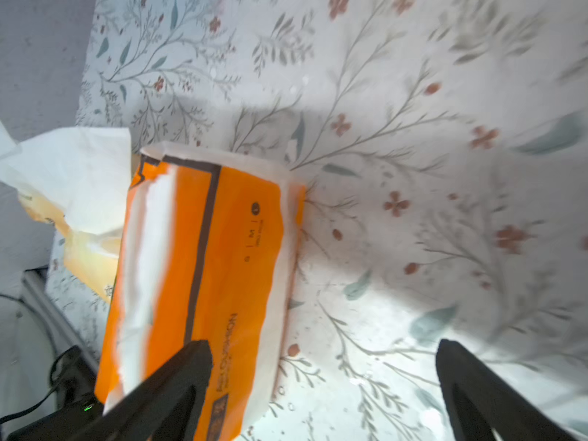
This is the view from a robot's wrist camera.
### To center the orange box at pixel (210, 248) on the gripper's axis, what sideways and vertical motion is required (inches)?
Go 2.1 in left and 0.9 in up.

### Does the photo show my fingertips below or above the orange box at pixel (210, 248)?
The fingertips appear below the orange box at pixel (210, 248) in the photo.

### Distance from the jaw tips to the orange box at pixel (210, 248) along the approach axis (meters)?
0.034 m forward.

